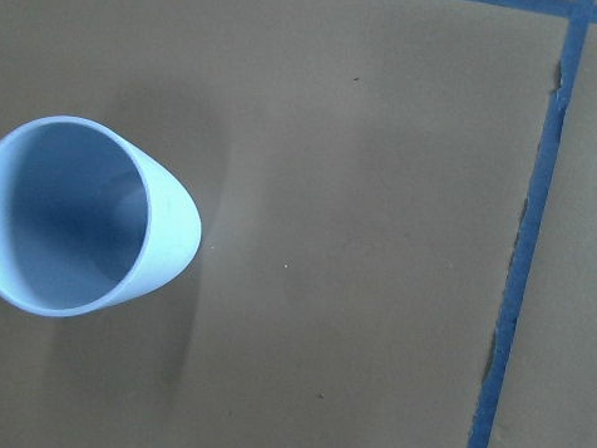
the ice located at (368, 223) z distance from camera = can't see any ice
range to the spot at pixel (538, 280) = 0.305 m
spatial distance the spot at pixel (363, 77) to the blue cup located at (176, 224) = 0.136 m
